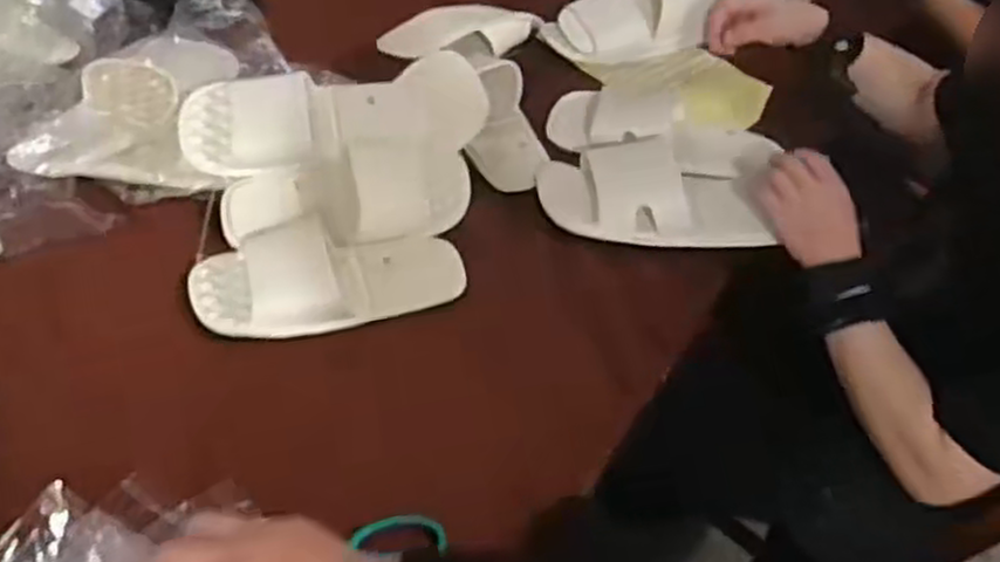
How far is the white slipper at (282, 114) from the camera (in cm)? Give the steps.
Edges: (177, 134), (485, 95)
Real size across the line of sight ≈ 30.7 cm
Size in pixels = √((485 − 177)² + (134 − 95)²) = 310 px
Focal length ≈ 860 px
Depth = focal length × real size ÷ size in pixels = 860 × 30.7 ÷ 310 = 85.2 cm
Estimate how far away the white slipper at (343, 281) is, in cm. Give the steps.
Edges: (190, 304), (454, 246)
Real size across the line of sight ≈ 23.7 cm
Size in pixels = √((454 − 190)² + (304 − 246)²) = 270 px
Depth = focal length × real size ÷ size in pixels = 860 × 23.7 ÷ 270 = 75.5 cm
